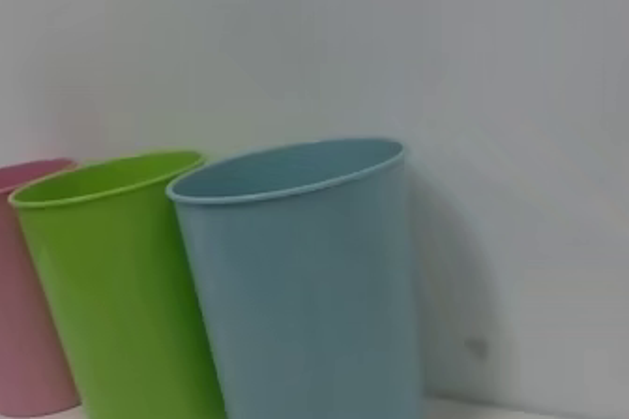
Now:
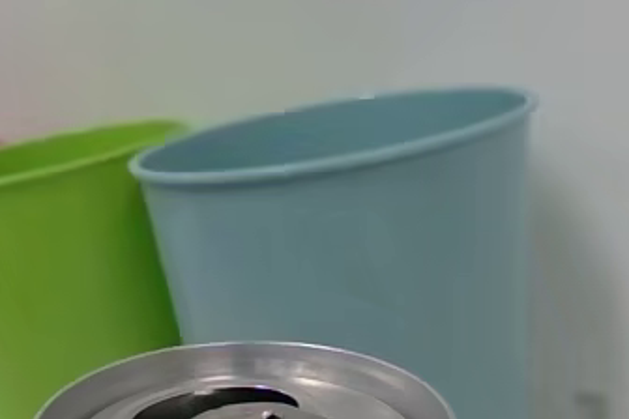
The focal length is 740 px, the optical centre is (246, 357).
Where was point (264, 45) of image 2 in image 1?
[258, 102]
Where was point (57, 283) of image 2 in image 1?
[120, 263]
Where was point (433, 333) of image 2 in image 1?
[338, 291]
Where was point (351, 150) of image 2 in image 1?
[312, 176]
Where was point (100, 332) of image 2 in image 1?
[146, 294]
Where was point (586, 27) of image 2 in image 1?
[454, 100]
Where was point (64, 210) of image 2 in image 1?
[125, 217]
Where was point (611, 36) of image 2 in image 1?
[468, 106]
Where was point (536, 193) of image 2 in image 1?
[432, 204]
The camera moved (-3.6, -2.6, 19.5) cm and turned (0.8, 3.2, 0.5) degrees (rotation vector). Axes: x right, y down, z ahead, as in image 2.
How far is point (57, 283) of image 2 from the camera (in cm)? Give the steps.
In image 1: (120, 263)
Lens distortion: small
With the camera's turn undone = (120, 263) rotated by (-0.8, -3.2, -0.5) degrees = (76, 274)
Disparity in x = 76 - 57 = 19 px
Pixels from centre = 76 - 246 = -170 px
Depth = (focal length × move right - pixels from centre × move ahead) / disparity = (740 × (-3.6) - (-170) × 19.5) / 19 = (-2664 - (-3315)) / 19 = 651 / 19 = 34.3 cm
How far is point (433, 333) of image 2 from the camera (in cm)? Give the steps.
In image 1: (338, 291)
Lens distortion: small
With the camera's turn undone = (338, 291) rotated by (-0.8, -3.2, -0.5) degrees = (296, 301)
Disparity in x = 296 - 433 = -137 px
Pixels from centre = 296 - 246 = 50 px
Depth = (focal length × move right - pixels from centre × move ahead) / disparity = (740 × (-3.6) - 50 × 19.5) / (-137) = (-2664 - 975) / (-137) = -3639 / (-137) = 26.6 cm
